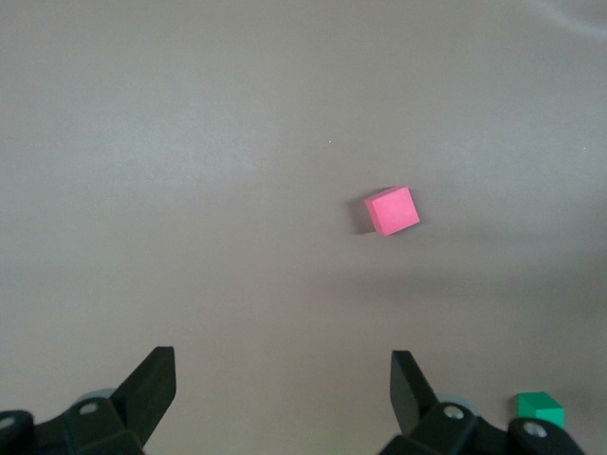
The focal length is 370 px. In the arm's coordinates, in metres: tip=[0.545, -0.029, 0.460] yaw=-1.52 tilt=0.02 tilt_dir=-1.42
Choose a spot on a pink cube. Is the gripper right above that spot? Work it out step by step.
Pink cube: at (393, 212)
Spot straight below the gripper: (295, 244)
Offset right in the image ≈ 0.152 m
Offset up in the image ≈ 0.053 m
Image right, in the arm's axes = (cos(yaw), sin(yaw)) = (cos(-1.52), sin(-1.52)) = (0.051, -0.999)
Image up, in the arm's axes = (-sin(yaw), cos(yaw)) = (0.999, 0.051)
Move = offset right · image right + offset up · image up = 0.152 · (0.051, -0.999) + 0.053 · (0.999, 0.051) = (0.061, -0.149) m
Goal = tip + move = (0.545, -0.029) + (0.061, -0.149) = (0.606, -0.178) m
Distance to move = √(0.061² + (-0.149)²) = 0.161 m
Lined up (within 0.02 m)? 0.161 ≥ 0.02, so no
